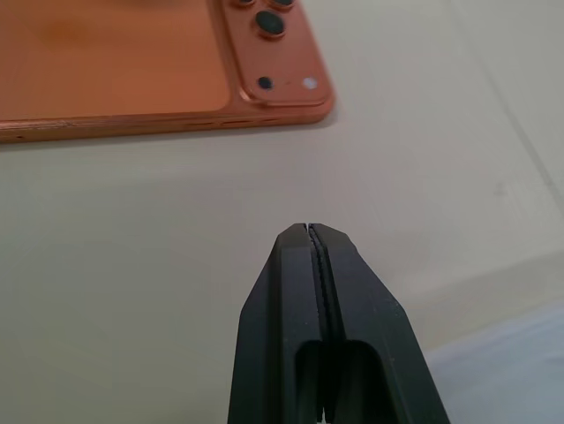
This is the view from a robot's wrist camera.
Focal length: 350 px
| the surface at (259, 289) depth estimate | 7 cm. |
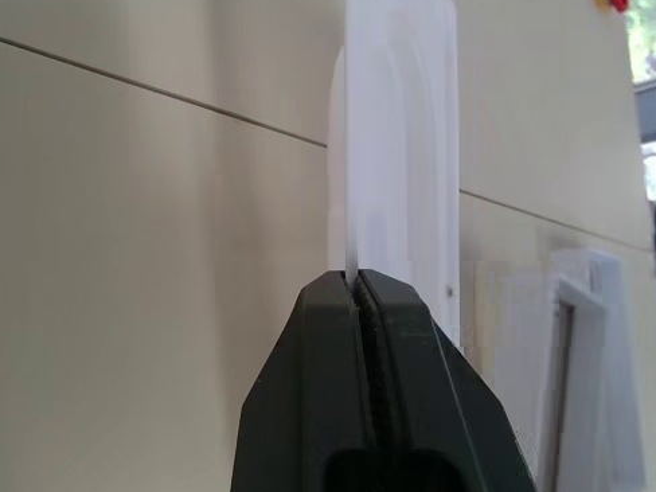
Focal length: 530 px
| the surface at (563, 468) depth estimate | 34 cm. |
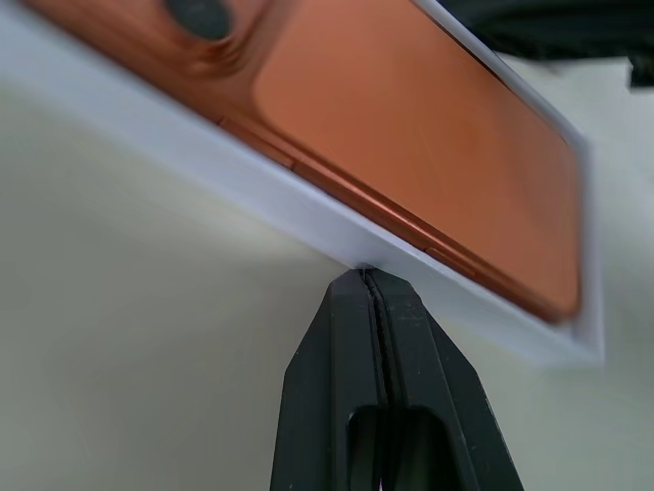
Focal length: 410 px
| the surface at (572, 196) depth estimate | 14 cm. |
